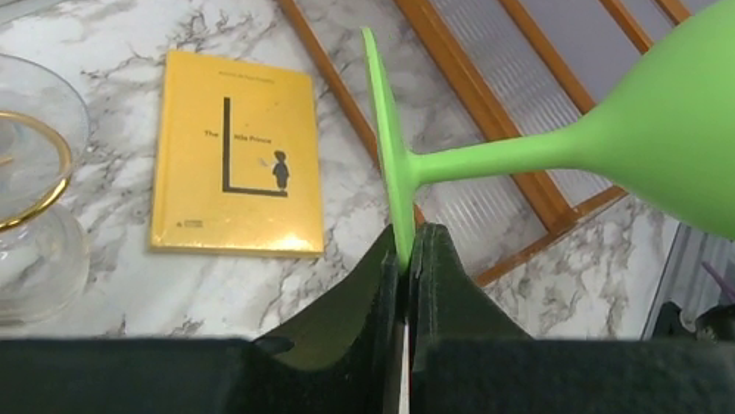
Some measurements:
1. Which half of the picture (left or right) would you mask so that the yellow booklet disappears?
left
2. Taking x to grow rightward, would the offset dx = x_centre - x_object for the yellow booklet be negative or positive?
positive
